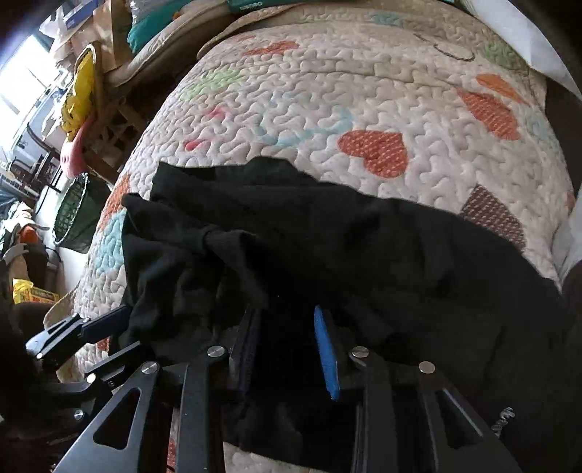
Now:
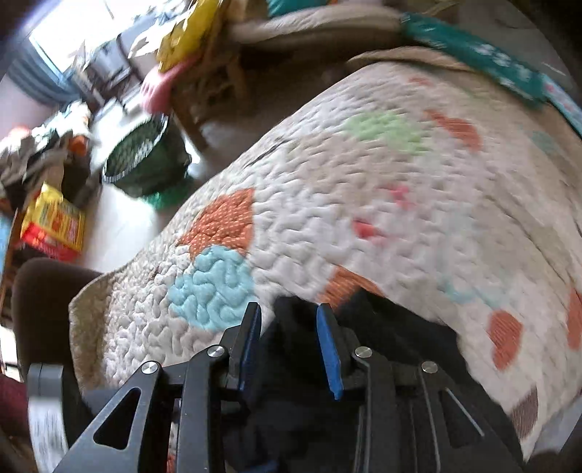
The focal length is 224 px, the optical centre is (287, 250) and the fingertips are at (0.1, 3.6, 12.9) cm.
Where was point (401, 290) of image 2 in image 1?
[227, 163]
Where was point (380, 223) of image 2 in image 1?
[202, 134]
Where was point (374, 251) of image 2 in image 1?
[200, 152]
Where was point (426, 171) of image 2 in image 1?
[239, 88]
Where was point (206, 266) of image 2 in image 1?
[110, 230]
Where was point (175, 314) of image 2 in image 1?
[99, 274]
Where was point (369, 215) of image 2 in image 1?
[194, 135]
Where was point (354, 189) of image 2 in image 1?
[185, 128]
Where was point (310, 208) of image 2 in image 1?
[158, 155]
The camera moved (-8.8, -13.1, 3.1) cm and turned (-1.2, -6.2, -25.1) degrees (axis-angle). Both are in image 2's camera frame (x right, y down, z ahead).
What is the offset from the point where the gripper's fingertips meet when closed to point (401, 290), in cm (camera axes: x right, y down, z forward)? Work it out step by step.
Same point in image 1: (227, 163)
Lens distortion: too large to triangulate
Depth by eye ≈ 16.5 cm
Right of the camera ≈ 9.4 cm
Down from the camera ≈ 3.3 cm
Offset = (right, down, depth) - fingertips = (9.4, 3.3, 16.5) - (0.1, 3.6, 12.9) = (9.3, -0.3, 3.6) cm
If I closed now, would that point be between the fingertips? no
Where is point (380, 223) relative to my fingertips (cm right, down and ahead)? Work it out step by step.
Same point in image 1: (202, 134)
Lens distortion: too large to triangulate
Depth by eye ≈ 18.3 cm
Right of the camera ≈ 8.1 cm
Down from the camera ≈ -2.3 cm
Offset = (right, down, depth) - fingertips = (8.1, -2.3, 18.3) - (0.1, 3.6, 12.9) = (8.0, -5.9, 5.4) cm
If I closed now, would that point be between the fingertips? no
